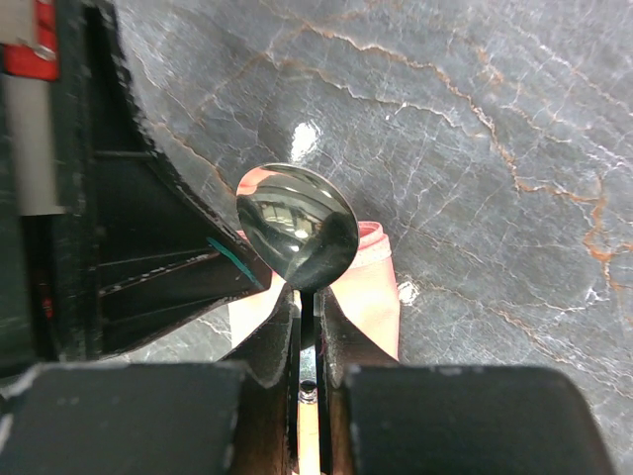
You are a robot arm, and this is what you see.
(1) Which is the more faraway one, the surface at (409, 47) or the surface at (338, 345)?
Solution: the surface at (409, 47)
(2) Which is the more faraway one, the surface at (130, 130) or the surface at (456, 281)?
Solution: the surface at (456, 281)
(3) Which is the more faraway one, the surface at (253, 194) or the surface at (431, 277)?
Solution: the surface at (431, 277)
